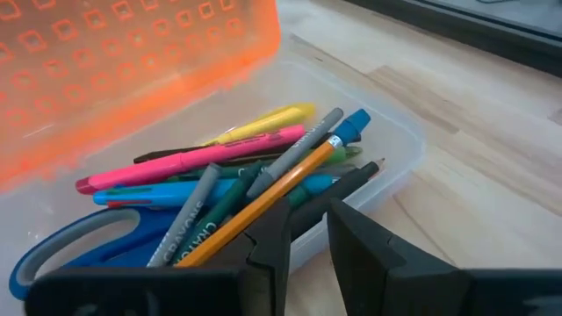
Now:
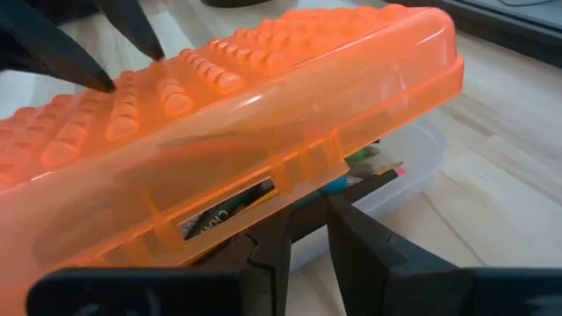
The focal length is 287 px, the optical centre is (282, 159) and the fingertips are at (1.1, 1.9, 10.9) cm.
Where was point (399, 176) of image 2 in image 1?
[379, 174]
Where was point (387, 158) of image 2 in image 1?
[369, 156]
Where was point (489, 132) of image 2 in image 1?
[454, 129]
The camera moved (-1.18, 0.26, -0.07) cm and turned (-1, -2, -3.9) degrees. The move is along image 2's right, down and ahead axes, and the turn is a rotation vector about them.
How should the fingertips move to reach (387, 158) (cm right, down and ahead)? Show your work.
Same point in image 1: (369, 156)
Lens distortion: small
Without the rotation = (369, 156) rotated by (1, 2, 3.9) degrees = (380, 157)
Disparity in x = 380 - 387 = -7 px, too small to triangulate
Depth ~ 17.5 cm
Right of the camera = (x - centre x) * depth / focal length = (387 - 282) * 17.5 / 287 = 6.4 cm
Down from the camera = (y - centre y) * depth / focal length = (158 - 159) * 17.5 / 287 = -0.1 cm
Offset = (right, down, depth) - fingertips = (6.4, -0.1, 17.5) - (1.1, 1.9, 10.9) = (5.3, -2.0, 6.6) cm
Would closing now pinch that exact spot? no
